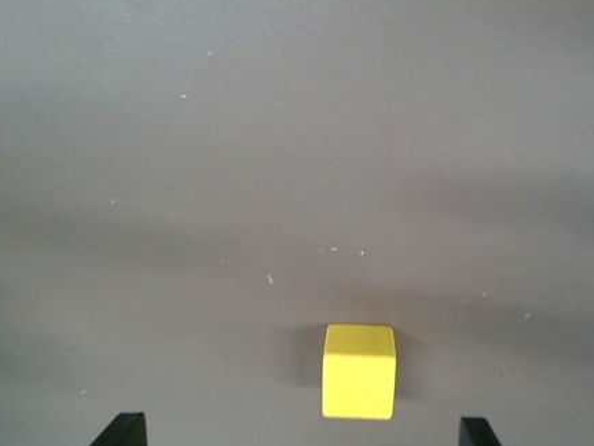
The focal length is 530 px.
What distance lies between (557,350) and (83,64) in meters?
0.406

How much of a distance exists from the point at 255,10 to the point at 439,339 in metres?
0.272

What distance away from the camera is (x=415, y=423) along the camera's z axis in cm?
42.5

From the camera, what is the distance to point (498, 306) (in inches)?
15.28

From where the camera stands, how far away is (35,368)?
0.460m

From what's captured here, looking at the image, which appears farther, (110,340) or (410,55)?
(110,340)

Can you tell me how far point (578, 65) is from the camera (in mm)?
337

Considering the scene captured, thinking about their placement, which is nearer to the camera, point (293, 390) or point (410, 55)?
point (410, 55)

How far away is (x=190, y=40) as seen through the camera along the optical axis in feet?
1.216

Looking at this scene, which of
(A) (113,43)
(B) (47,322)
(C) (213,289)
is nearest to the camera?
(A) (113,43)

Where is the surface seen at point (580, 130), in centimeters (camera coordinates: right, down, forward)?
(19.3, -6.3, 34.7)

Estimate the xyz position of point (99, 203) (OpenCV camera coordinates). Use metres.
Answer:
(-0.147, -0.015, 0.412)

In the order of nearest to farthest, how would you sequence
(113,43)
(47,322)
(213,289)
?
(113,43) < (213,289) < (47,322)

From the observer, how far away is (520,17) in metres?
0.335

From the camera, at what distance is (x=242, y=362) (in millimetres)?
432

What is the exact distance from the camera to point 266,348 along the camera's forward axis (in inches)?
16.75

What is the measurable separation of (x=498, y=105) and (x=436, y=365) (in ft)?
0.662

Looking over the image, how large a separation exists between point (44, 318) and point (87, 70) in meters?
0.202

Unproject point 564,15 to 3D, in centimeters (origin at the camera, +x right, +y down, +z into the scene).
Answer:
(17.2, -13.4, 33.0)

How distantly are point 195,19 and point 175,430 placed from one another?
0.328 metres

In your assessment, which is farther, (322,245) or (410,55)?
(322,245)

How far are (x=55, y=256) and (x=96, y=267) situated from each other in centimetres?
3.3

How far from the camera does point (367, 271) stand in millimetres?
396
